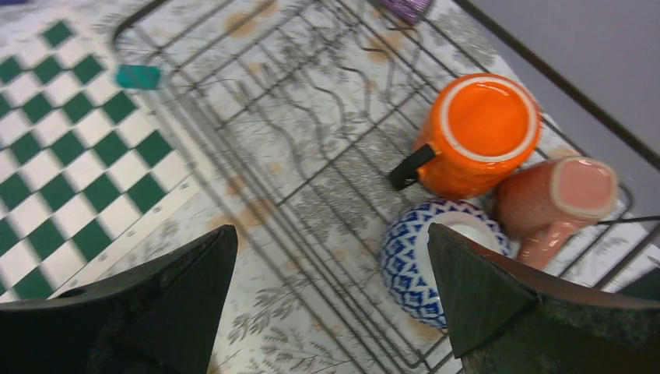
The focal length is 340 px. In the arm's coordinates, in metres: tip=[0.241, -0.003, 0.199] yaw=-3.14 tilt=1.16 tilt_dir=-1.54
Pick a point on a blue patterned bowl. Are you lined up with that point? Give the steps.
Blue patterned bowl: at (404, 260)
Spot straight below the gripper: (346, 263)
Error right in the image ≈ 0.049 m
Error up in the image ≈ -0.002 m
Image right, in the arm's axes = (cos(yaw), sin(yaw)) = (cos(-3.14), sin(-3.14)) = (-1.000, -0.002)
Image up, in the arm's axes = (-sin(yaw), cos(yaw)) = (0.002, -1.000)
Move = error right × image right + error up × image up = 0.049 × (-1.000, -0.002) + (-0.002) × (0.002, -1.000) = (-0.049, 0.002) m
New position = tip + move = (0.241, -0.003) + (-0.049, 0.002) = (0.192, -0.001) m
Distance to move = √((-0.049)² + 0.002²) = 0.049 m
Lined up (within 0.02 m)? 0.049 ≥ 0.02, so no
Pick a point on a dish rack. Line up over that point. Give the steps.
Dish rack: at (310, 93)
Spot straight below the gripper: (346, 263)
Error right in the image ≈ -0.040 m
Error up in the image ≈ 0.192 m
Image right, in the arm's axes = (cos(yaw), sin(yaw)) = (cos(-3.14), sin(-3.14)) = (-1.000, -0.002)
Image up, in the arm's axes = (-sin(yaw), cos(yaw)) = (0.002, -1.000)
Move = error right × image right + error up × image up = -0.040 × (-1.000, -0.002) + 0.192 × (0.002, -1.000) = (0.040, -0.192) m
New position = tip + move = (0.241, -0.003) + (0.040, -0.192) = (0.281, -0.195) m
Distance to move = √(0.040² + (-0.192)²) = 0.196 m
Lined up before the move (within 0.02 m)? 0.196 ≥ 0.02, so no
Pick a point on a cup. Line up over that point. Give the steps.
Cup: at (477, 139)
Spot straight below the gripper: (346, 263)
Error right in the image ≈ 0.103 m
Error up in the image ≈ 0.083 m
Image right, in the arm's axes = (cos(yaw), sin(yaw)) = (cos(-3.14), sin(-3.14)) = (-1.000, -0.002)
Image up, in the arm's axes = (-sin(yaw), cos(yaw)) = (0.002, -1.000)
Move = error right × image right + error up × image up = 0.103 × (-1.000, -0.002) + 0.083 × (0.002, -1.000) = (-0.103, -0.083) m
New position = tip + move = (0.241, -0.003) + (-0.103, -0.083) = (0.138, -0.086) m
Distance to move = √((-0.103)² + (-0.083)²) = 0.132 m
Lined up before the move (within 0.02 m)? 0.132 ≥ 0.02, so no
